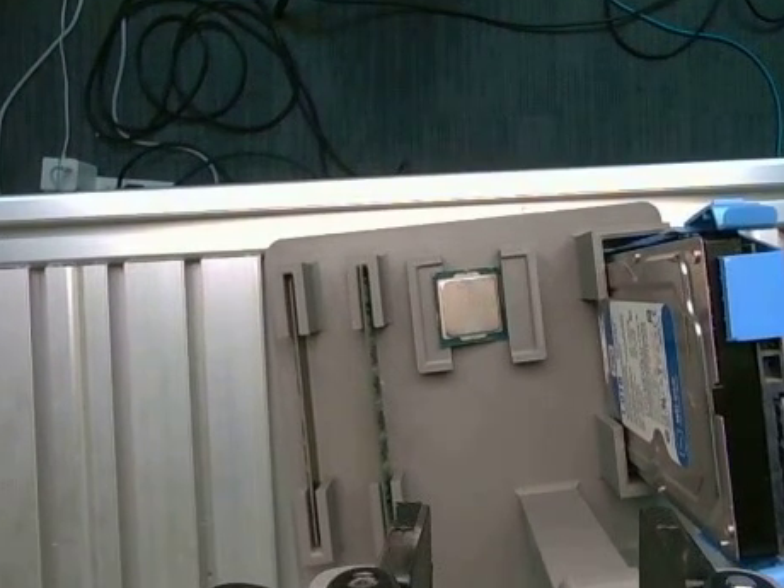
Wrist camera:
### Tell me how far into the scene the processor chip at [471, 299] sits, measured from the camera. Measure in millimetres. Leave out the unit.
343

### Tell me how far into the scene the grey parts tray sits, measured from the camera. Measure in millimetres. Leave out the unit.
350

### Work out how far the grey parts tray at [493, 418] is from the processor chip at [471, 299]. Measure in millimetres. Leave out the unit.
64

